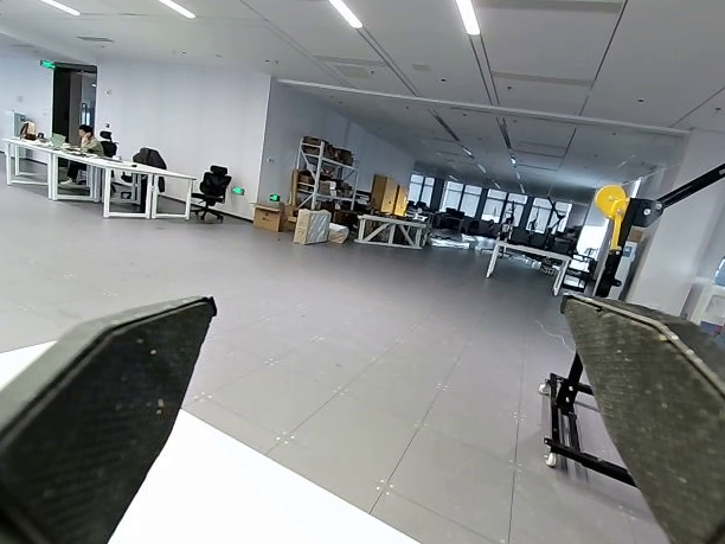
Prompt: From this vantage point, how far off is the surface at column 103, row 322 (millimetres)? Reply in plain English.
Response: The distance from the camera to the surface at column 103, row 322 is 67 millimetres.

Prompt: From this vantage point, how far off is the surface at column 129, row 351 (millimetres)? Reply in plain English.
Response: The distance from the camera to the surface at column 129, row 351 is 68 millimetres.

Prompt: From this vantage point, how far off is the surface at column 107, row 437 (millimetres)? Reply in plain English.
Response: The distance from the camera to the surface at column 107, row 437 is 62 millimetres.

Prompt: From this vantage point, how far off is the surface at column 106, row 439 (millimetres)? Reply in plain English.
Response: The distance from the camera to the surface at column 106, row 439 is 62 millimetres.

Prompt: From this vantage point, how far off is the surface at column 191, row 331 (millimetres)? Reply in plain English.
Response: The distance from the camera to the surface at column 191, row 331 is 88 millimetres.

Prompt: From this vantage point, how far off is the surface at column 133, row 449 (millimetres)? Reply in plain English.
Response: The distance from the camera to the surface at column 133, row 449 is 69 millimetres.

